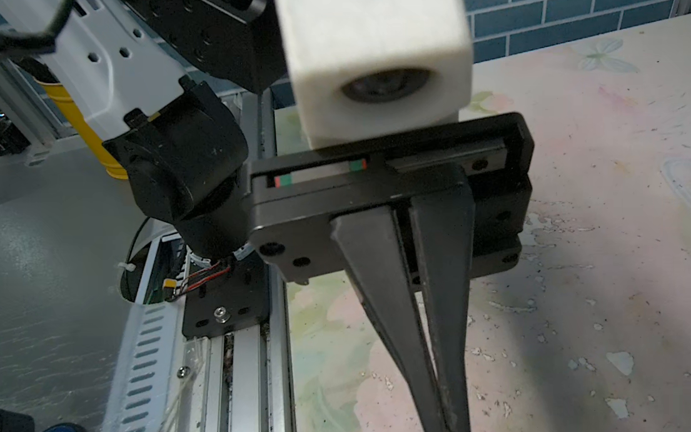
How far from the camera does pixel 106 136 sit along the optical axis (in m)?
0.350

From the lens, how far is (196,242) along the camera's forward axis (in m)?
0.427

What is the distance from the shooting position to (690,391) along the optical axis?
0.820 ft

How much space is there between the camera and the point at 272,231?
5.61 inches

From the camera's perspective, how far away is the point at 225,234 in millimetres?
429

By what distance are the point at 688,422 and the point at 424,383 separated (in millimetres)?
259

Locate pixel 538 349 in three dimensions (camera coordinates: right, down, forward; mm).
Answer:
(154, 100, 306)

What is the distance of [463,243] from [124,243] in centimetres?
47.1

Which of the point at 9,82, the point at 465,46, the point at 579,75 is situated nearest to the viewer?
the point at 465,46

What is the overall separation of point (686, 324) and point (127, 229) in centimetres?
56.3

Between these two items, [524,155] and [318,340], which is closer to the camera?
[524,155]

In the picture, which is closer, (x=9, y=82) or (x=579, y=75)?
(x=579, y=75)

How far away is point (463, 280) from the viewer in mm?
124

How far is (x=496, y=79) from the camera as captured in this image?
596 mm

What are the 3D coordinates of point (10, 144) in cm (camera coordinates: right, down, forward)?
(-42.1, -8.3, 70.1)

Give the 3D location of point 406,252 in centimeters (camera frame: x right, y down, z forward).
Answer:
(2.1, 1.2, 13.8)

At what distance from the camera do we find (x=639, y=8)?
2.192 feet

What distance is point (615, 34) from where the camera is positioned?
619 mm

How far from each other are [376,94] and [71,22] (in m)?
0.300

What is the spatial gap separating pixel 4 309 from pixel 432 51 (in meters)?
0.542

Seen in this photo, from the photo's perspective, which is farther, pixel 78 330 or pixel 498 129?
pixel 78 330

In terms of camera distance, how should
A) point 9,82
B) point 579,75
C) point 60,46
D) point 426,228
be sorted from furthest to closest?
point 9,82 > point 579,75 > point 60,46 > point 426,228

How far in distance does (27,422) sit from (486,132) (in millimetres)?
353
